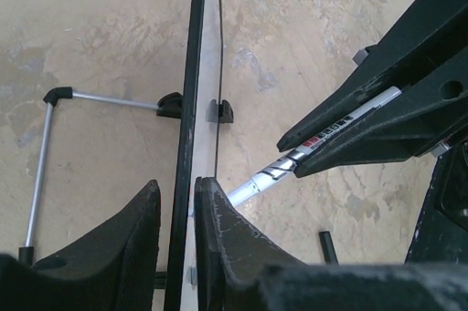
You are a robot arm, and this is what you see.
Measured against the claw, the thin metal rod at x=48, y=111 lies left.
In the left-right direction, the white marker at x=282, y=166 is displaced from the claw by 4.8 cm right.
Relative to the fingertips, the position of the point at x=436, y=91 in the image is higher.
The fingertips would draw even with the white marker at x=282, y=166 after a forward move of 3.5 cm.
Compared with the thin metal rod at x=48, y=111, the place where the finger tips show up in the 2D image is lower.
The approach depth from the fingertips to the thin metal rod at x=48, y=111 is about 14.6 cm.
